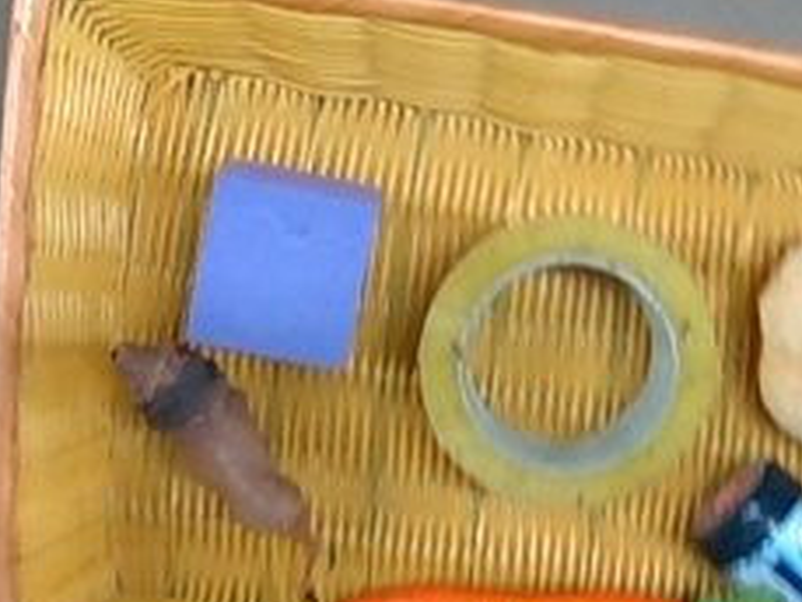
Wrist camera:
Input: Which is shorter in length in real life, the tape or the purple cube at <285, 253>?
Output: purple cube
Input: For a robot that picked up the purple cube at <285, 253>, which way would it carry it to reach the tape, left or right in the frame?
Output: right
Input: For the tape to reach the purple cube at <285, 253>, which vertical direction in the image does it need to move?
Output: up
